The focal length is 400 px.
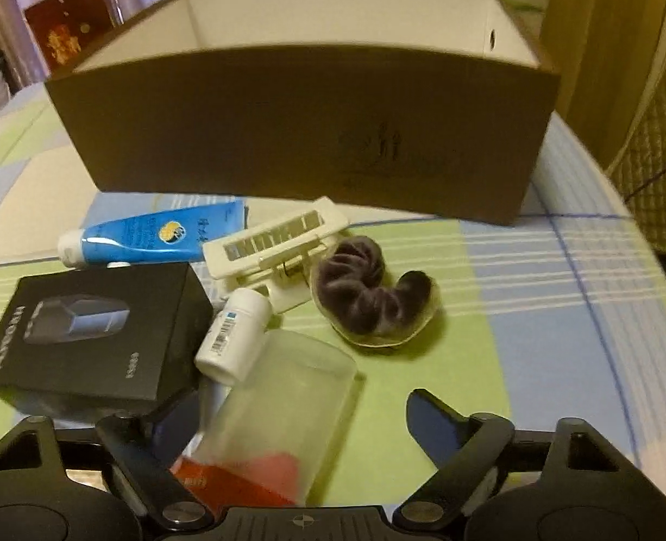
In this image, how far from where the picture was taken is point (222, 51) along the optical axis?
19.7 cm

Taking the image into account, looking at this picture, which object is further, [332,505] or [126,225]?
[126,225]

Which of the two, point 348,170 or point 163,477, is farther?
point 348,170

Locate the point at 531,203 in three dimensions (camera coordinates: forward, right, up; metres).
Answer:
(0.279, 0.151, 0.052)

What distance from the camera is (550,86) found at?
0.576 ft

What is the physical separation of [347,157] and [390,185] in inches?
1.35

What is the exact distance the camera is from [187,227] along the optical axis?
0.268m

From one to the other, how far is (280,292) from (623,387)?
0.213 meters

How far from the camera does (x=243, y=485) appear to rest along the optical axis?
142 mm

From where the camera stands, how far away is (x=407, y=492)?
0.540 feet

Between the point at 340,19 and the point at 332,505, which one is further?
the point at 340,19

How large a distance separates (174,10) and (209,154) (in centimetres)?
25.2

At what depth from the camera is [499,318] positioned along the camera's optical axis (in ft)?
0.726

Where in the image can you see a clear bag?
[288,411]

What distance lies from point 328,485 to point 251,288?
4.62 inches

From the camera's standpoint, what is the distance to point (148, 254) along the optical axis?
10.09 inches

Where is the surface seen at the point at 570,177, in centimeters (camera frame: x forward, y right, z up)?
(29.8, 20.3, 8.2)

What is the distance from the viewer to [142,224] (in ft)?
0.861
